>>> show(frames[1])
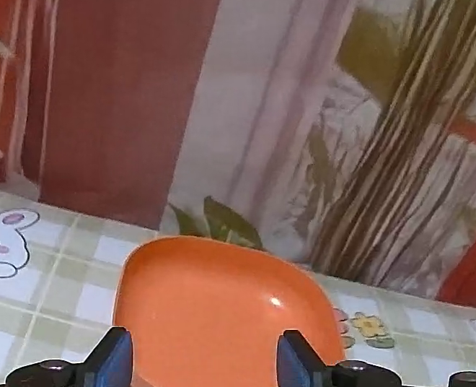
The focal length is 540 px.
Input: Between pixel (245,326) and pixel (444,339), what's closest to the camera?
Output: pixel (245,326)
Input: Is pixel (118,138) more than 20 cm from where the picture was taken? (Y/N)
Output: Y.
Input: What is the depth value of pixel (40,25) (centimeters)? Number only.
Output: 36.2
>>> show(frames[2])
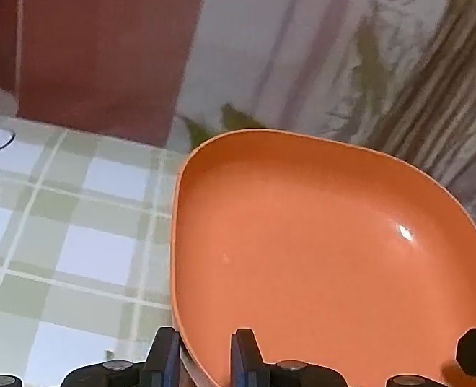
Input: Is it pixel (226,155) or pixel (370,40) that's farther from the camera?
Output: pixel (370,40)
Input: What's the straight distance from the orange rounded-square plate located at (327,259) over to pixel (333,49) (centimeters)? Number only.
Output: 16.8
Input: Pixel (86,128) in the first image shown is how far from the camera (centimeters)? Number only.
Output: 42.6
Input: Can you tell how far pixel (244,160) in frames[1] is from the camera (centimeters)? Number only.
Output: 44.7
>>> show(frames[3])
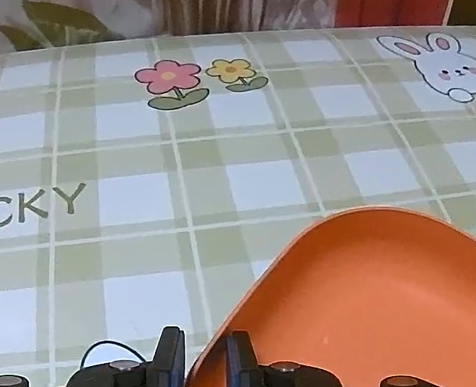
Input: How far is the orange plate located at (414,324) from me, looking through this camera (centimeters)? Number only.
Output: 20.0
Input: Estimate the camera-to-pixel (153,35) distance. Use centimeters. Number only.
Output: 43.3
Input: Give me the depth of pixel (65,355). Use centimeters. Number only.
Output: 20.9
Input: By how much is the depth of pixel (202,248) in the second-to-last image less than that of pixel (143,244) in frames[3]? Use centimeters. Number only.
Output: 4.5
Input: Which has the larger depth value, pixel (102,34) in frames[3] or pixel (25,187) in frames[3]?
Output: pixel (102,34) in frames[3]
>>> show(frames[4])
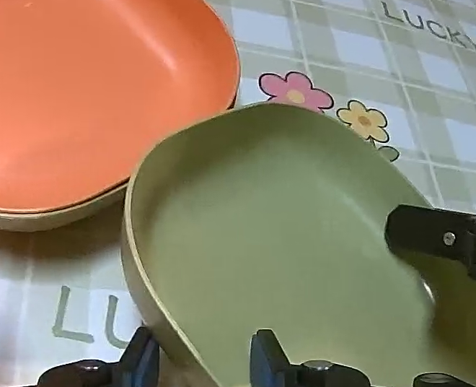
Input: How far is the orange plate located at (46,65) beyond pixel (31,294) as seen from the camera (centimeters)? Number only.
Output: 4.4
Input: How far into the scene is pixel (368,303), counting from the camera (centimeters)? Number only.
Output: 20.0
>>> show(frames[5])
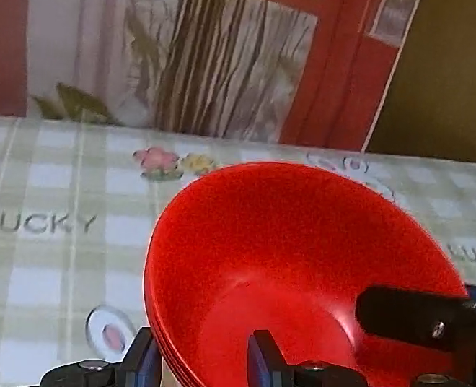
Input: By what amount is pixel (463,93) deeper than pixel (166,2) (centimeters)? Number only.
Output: 14.4
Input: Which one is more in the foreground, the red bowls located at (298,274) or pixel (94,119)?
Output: red bowls located at (298,274)
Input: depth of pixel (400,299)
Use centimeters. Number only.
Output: 18.0
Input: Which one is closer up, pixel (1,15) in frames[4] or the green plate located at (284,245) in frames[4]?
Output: green plate located at (284,245) in frames[4]
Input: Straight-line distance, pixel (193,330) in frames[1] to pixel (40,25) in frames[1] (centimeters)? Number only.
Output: 24.2
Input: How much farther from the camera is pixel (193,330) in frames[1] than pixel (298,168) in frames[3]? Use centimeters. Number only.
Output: 5.7
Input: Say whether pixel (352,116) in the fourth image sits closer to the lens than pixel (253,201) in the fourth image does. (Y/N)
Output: N.
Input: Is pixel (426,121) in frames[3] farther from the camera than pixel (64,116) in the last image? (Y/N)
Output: N.
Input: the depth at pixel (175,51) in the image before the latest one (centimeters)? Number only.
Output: 25.0
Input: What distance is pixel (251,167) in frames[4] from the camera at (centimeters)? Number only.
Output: 20.6
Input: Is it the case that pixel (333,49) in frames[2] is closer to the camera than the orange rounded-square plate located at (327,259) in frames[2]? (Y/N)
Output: N.
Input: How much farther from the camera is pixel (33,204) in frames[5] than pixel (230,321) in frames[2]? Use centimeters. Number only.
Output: 22.4
